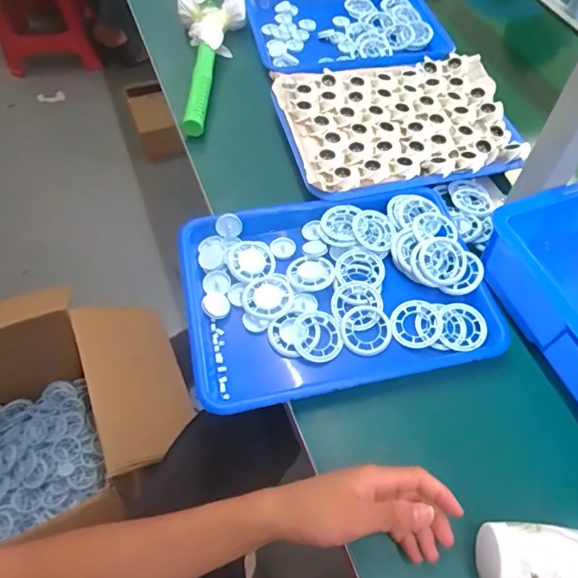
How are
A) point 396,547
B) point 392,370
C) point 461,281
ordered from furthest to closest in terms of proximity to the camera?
point 461,281 → point 392,370 → point 396,547

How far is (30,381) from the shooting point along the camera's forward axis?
1101 mm

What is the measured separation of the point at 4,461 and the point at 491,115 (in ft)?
3.818

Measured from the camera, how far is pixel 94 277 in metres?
1.637

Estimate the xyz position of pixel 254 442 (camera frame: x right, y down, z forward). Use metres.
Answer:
(-0.046, 0.212, 0.661)

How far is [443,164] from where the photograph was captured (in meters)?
0.633

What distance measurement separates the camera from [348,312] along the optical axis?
53.3cm

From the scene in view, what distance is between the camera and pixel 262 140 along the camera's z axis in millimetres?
709

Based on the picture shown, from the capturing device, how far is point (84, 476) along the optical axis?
1068mm

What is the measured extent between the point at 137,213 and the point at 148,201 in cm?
5.5

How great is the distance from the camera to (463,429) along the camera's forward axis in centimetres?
53.4

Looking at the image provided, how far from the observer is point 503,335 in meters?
0.497

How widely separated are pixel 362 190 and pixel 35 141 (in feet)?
5.119

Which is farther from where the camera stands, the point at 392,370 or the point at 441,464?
the point at 441,464

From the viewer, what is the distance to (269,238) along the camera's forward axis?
615 millimetres

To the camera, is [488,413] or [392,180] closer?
[488,413]

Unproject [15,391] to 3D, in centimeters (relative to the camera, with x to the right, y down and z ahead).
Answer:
(-60.1, 22.8, 111.4)

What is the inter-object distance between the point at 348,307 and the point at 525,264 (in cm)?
20.7

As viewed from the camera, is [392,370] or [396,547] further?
[392,370]

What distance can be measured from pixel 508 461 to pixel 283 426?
0.291 m

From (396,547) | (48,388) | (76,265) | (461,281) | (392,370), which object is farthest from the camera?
(76,265)

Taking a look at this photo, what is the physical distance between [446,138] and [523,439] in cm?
41.5

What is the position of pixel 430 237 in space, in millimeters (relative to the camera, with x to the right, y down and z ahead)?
(171, -62, 559)
